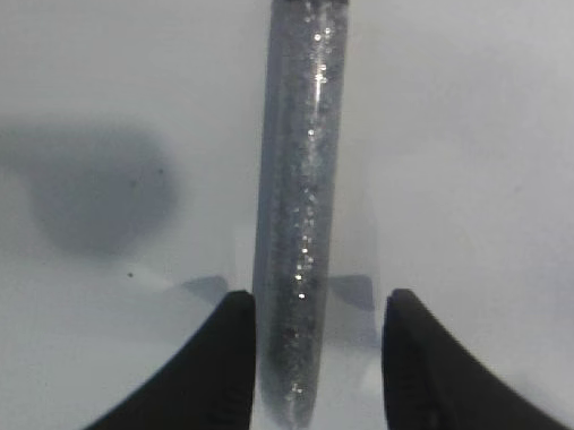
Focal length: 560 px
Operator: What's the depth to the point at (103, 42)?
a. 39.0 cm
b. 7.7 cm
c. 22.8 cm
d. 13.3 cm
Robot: d
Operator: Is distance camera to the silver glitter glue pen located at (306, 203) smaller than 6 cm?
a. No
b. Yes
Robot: a
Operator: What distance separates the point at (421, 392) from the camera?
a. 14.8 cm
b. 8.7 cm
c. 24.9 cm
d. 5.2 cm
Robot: b
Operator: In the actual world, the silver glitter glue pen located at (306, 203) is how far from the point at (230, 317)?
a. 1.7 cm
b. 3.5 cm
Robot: b
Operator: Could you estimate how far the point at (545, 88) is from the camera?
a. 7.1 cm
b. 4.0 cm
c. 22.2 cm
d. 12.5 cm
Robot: d
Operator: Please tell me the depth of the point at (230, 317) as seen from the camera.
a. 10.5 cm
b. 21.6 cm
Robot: a
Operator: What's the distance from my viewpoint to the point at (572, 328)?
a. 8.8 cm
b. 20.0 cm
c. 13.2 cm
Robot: c
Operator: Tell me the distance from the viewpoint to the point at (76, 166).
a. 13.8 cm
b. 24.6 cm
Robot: a
